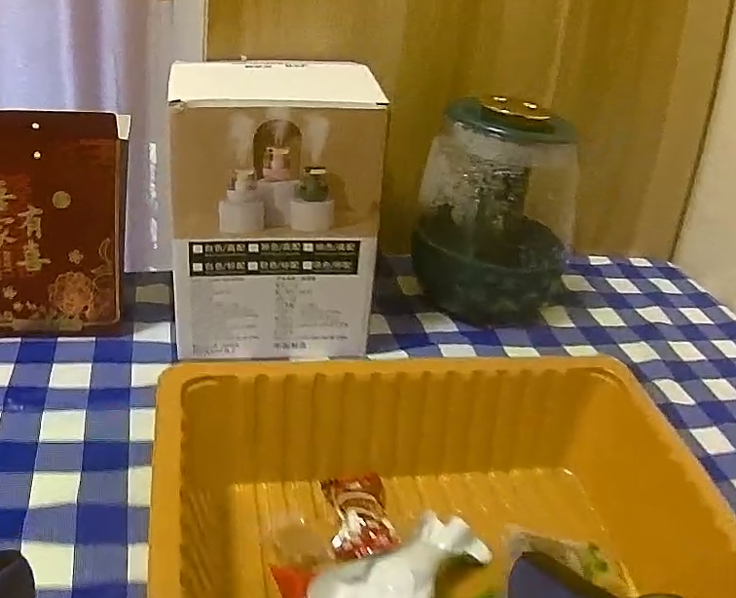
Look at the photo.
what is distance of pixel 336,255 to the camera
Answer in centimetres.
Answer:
approx. 47.6 cm
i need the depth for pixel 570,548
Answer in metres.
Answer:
approx. 0.342 m
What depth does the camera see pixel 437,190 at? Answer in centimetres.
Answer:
approx. 54.8 cm
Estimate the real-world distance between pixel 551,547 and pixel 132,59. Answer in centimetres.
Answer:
approx. 119.9 cm
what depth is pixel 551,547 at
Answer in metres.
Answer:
approx. 0.339 m
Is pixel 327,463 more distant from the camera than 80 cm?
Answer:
no
